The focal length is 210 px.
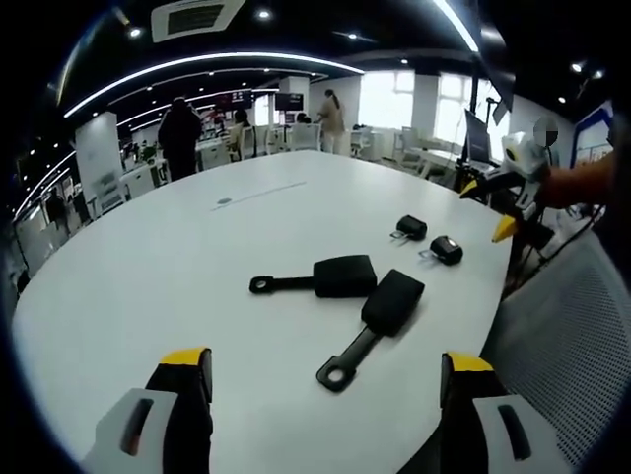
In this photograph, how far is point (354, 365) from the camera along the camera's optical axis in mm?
177

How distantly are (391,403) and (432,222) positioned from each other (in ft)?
1.287

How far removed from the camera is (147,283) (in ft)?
0.808

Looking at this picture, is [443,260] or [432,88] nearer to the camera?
[443,260]

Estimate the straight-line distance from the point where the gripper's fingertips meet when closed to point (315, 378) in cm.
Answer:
8.3

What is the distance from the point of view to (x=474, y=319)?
0.216 meters

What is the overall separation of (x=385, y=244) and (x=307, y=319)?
196mm

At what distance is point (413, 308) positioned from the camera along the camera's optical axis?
0.224 meters

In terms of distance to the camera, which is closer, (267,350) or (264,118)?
(267,350)

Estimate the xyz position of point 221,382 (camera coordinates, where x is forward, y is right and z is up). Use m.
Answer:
(0.156, -0.099, -0.129)

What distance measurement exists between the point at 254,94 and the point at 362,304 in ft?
21.027

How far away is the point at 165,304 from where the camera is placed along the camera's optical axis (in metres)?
0.222

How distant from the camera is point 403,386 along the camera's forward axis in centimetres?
15.9

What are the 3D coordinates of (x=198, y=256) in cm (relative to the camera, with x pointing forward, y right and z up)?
(30.8, -21.1, -0.9)

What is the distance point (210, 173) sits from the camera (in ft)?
2.402

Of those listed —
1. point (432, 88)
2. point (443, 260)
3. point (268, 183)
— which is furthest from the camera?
point (432, 88)

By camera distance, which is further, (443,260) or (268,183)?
(268,183)

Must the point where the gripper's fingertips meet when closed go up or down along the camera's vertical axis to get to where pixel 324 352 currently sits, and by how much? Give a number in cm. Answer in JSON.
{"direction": "down", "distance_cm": 4.4}

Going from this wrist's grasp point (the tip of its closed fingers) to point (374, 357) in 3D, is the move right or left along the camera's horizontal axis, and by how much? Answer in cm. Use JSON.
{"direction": "right", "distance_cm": 4.9}

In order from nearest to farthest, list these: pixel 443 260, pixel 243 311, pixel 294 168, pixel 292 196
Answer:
pixel 243 311, pixel 443 260, pixel 292 196, pixel 294 168

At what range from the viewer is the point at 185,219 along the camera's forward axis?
16.13 inches

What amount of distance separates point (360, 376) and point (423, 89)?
4760mm

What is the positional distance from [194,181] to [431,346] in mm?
859

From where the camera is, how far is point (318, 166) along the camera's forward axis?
2.467 ft

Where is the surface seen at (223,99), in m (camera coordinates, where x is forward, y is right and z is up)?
(4.040, -2.693, 4.092)

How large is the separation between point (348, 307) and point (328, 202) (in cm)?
29.4

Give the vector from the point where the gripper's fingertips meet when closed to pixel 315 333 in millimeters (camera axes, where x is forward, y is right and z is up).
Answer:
(96, -12, -30)
